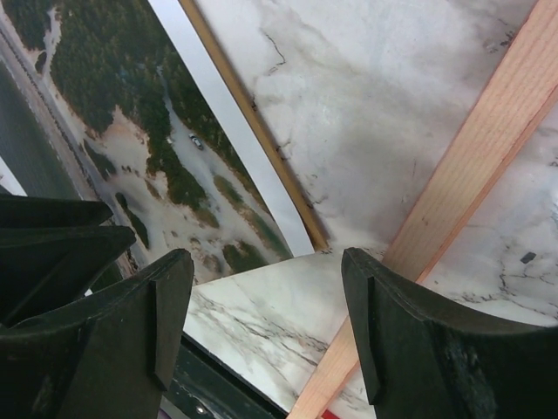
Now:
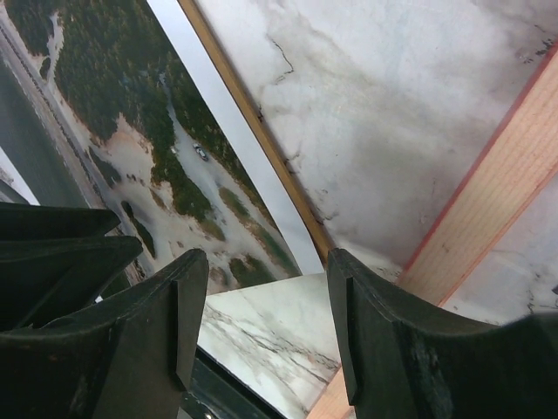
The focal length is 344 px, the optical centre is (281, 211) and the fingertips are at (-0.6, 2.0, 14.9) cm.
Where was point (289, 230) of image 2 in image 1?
[281, 214]
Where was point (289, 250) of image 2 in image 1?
[281, 233]
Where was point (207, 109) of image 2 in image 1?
[203, 99]
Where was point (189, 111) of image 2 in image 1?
[185, 101]
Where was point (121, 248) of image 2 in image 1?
[115, 237]
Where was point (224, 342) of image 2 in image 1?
[216, 332]
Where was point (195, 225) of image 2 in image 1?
[190, 214]
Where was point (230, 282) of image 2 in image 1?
[223, 269]
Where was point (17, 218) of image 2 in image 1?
[11, 208]
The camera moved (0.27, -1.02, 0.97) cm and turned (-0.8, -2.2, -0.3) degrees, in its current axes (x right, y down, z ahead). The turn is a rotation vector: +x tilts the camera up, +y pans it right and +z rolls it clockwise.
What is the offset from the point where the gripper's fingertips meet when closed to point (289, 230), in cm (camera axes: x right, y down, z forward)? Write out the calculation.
Match in image 1: (281, 214)
Lens distortion: small
Without the rotation = (281, 214) rotated by (0.8, 2.2, 0.3) degrees = (294, 209)
Shift in y = 209 − 230 = -21 px
Pixels from centre = 209 − 211 = -2 px
Depth = (focal length × move down − pixels from centre × move ahead) / shift = (344 × (-1.02) − (-2) × 0.97) / (-21) = (-350.88 − (-1.94)) / (-21) = -348.94 / (-21) = 16.6 cm
Right of the camera = (x − centre x) × depth / focal length = (289 − 281) × 16.6 / 344 = 0.4 cm
Down from the camera = (y − centre y) × depth / focal length = (230 − 211) × 16.6 / 344 = 0.9 cm
Offset = (right, down, depth) − fingertips = (0.4, 0.9, 16.6) − (-0.6, 2.0, 14.9) = (1.0, -1.1, 1.7) cm
Between the fingers? no
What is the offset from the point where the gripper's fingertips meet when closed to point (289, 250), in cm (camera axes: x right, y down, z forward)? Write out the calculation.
Match in image 1: (281, 233)
Lens distortion: small
Without the rotation = (281, 233) rotated by (0.8, 2.2, 0.3) degrees = (294, 228)
Shift in y = 228 − 250 = -22 px
Pixels from centre = 228 − 211 = 17 px
Depth = (focal length × move down − pixels from centre × move ahead) / shift = (344 × (-1.02) − 17 × 0.97) / (-22) = (-350.88 − 16.49) / (-22) = -367.37 / (-22) = 16.7 cm
Right of the camera = (x − centre x) × depth / focal length = (289 − 281) × 16.7 / 344 = 0.4 cm
Down from the camera = (y − centre y) × depth / focal length = (250 − 211) × 16.7 / 344 = 1.9 cm
Offset = (right, down, depth) − fingertips = (0.4, 1.9, 16.7) − (-0.6, 2.0, 14.9) = (1.0, -0.1, 1.8) cm
Between the fingers? maybe
